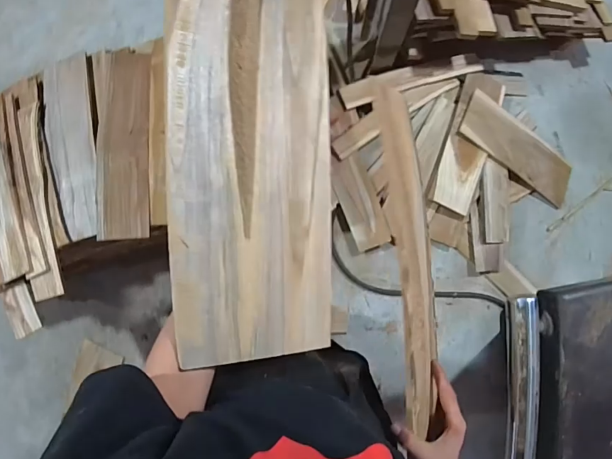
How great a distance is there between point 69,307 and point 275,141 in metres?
1.30

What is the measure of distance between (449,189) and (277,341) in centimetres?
103.3

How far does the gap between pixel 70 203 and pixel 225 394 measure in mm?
747

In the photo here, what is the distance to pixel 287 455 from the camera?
30.1cm

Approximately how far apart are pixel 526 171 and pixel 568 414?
41.21 inches

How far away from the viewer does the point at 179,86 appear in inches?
16.01

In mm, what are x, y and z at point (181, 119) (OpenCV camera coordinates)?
(-120, -108, 405)

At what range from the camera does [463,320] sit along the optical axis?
140.0 centimetres

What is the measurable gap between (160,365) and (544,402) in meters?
0.54

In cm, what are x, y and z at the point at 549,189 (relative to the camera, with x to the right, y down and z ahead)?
(88.8, -15.4, 140.4)

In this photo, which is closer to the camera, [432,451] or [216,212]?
[216,212]

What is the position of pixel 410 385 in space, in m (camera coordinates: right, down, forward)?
(0.128, 0.183, 0.487)

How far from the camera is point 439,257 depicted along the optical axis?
1.41 metres

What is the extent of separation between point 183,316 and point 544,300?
512 millimetres

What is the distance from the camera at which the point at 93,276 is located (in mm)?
1440

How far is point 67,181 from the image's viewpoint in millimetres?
947

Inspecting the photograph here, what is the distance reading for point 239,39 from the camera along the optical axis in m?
0.46

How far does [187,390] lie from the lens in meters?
0.40

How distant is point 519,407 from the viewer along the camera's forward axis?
1.777 feet
